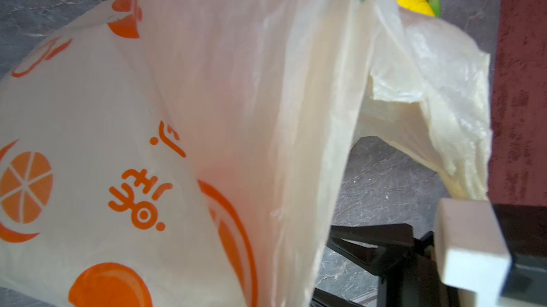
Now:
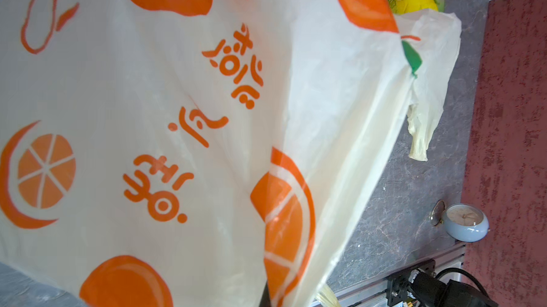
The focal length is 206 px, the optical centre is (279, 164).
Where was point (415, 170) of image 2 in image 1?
[423, 175]
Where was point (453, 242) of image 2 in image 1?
hidden
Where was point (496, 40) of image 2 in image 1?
[515, 20]
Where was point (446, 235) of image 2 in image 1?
hidden
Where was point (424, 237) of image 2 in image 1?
hidden
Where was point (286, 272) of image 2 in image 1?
moved
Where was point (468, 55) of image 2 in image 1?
[481, 43]
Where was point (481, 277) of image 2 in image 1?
hidden
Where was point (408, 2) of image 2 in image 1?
hidden
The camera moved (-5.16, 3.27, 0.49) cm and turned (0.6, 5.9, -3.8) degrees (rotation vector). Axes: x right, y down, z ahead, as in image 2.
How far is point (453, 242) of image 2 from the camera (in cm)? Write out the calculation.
In image 1: hidden, so can't triangulate
Depth ~ 64.0 cm
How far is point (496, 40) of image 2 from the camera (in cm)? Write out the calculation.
In image 1: (515, 20)
Lens distortion: small, but non-square pixels can throw off triangulation
Depth ~ 62.0 cm
